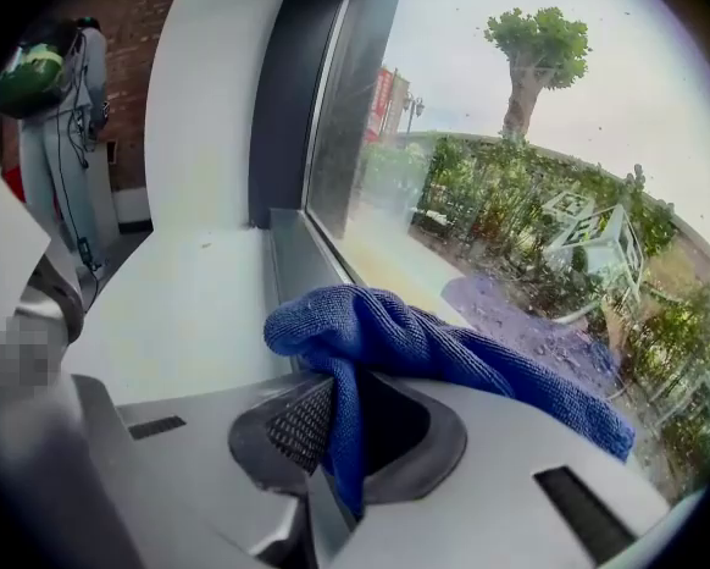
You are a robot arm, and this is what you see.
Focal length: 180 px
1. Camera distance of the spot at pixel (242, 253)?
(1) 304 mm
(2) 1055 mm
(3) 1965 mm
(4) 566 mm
1
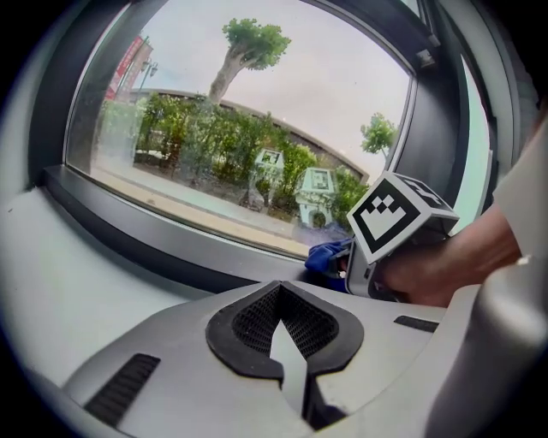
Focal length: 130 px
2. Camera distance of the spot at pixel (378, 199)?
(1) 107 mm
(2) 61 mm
1
